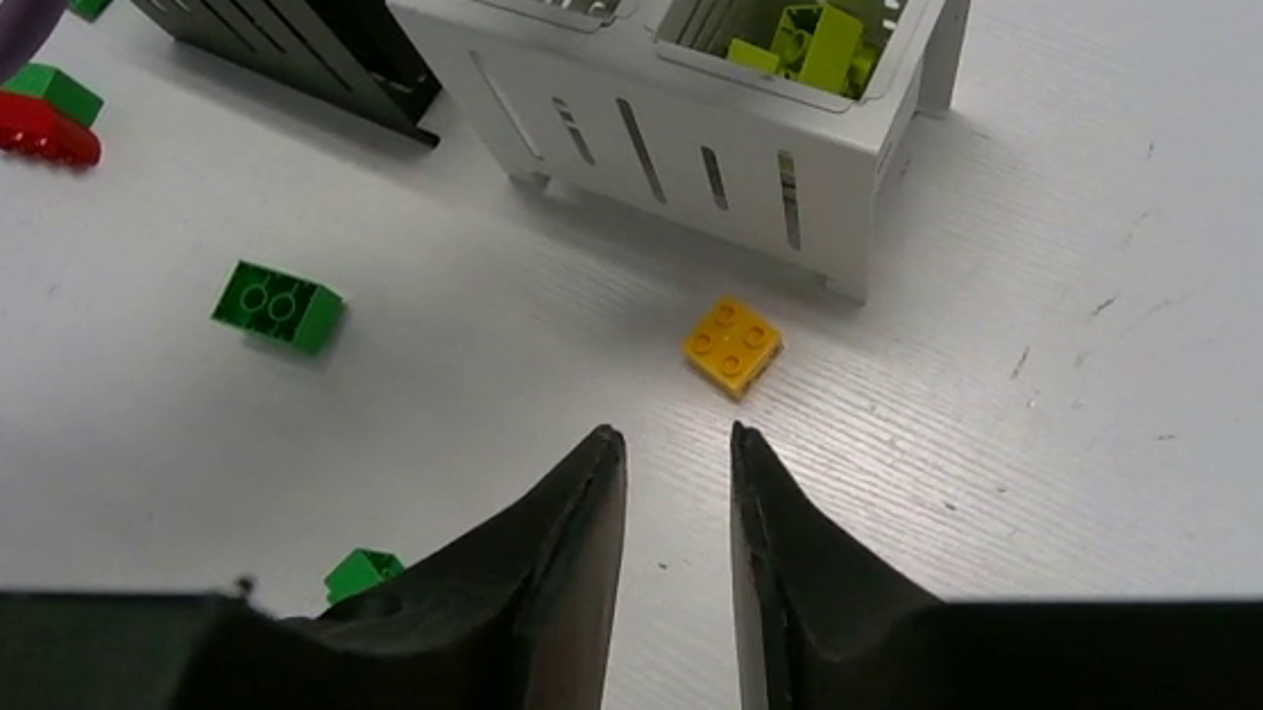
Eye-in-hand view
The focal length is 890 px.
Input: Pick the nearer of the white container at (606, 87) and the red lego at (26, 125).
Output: white container
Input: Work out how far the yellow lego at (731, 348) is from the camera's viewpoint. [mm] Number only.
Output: 378
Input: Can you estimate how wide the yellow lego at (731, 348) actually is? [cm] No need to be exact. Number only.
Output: 3
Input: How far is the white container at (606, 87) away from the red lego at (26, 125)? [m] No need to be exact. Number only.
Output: 0.35
